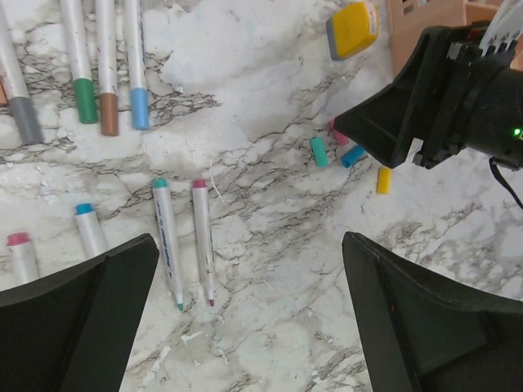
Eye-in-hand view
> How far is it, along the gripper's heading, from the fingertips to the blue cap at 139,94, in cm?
~14.1 cm
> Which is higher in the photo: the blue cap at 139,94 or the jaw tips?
the blue cap at 139,94
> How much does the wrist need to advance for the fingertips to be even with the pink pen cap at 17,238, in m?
~0.039 m
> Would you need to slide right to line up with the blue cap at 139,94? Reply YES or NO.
NO
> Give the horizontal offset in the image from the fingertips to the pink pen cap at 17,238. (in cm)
16.2 cm left
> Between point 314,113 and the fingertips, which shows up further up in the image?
point 314,113
